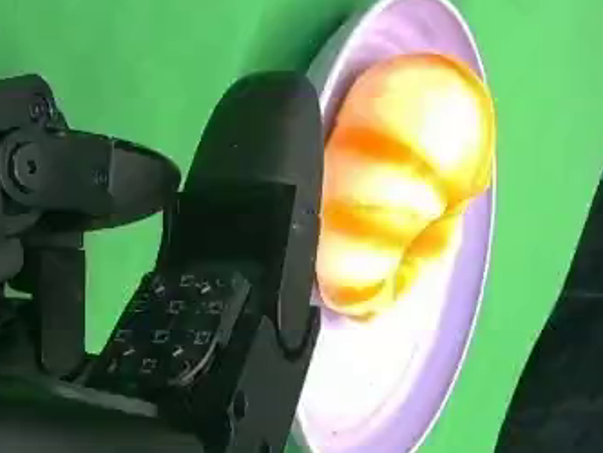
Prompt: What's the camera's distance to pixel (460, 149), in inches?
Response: It's about 9.4 in away.

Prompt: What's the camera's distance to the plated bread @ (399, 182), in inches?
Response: It's about 9.0 in away.

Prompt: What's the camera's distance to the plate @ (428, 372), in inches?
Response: It's about 12.9 in away.

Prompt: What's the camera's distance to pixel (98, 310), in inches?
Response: It's about 7.2 in away.

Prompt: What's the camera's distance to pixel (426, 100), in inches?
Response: It's about 9.2 in away.

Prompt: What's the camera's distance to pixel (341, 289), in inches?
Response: It's about 9.5 in away.

